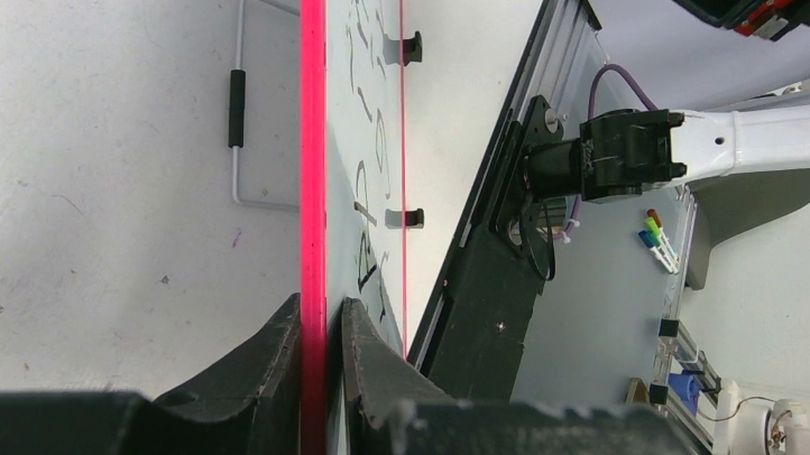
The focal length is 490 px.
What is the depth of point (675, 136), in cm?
43.4
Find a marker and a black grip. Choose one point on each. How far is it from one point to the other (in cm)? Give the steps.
Marker: at (646, 237), depth ~ 78.0 cm
Black grip: at (237, 82), depth ~ 33.7 cm
Difference in the image plane ~ 57.5 cm
Depth difference = 78.0 - 33.7 = 44.3 cm
Total distance = sqrt(difference in the image plane**2 + depth difference**2) = sqrt(57.5**2 + 44.3**2) = 72.6 cm
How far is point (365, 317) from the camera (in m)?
0.123
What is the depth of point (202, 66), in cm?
32.5
